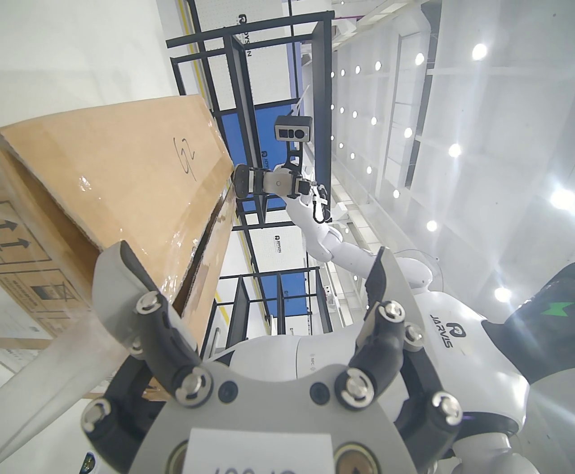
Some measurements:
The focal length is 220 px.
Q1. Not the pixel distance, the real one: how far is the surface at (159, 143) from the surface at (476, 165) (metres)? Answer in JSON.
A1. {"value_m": 5.17}

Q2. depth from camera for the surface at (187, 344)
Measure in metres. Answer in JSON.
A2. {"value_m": 0.07}

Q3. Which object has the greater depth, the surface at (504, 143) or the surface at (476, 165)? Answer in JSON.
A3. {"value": "surface at (476, 165)"}

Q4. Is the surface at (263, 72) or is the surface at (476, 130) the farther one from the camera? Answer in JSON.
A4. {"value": "surface at (476, 130)"}

